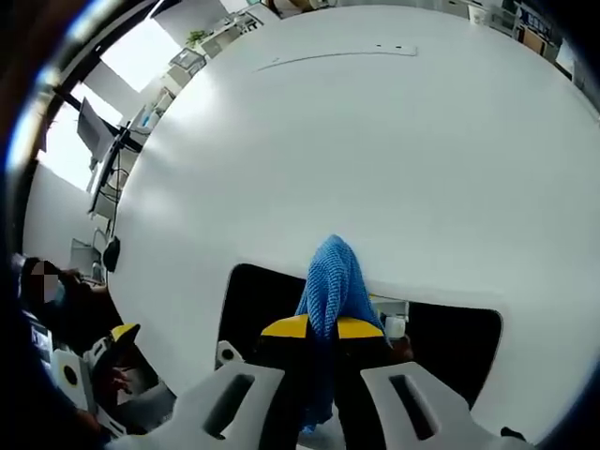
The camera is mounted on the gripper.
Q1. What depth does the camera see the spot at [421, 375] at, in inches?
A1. 1.9 in

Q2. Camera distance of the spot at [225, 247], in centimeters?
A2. 17.9 cm

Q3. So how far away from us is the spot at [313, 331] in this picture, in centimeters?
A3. 8.8 cm

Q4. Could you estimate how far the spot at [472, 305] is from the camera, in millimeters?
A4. 96 mm

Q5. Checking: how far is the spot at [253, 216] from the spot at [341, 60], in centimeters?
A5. 27.5 cm

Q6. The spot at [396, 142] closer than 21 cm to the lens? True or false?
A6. true

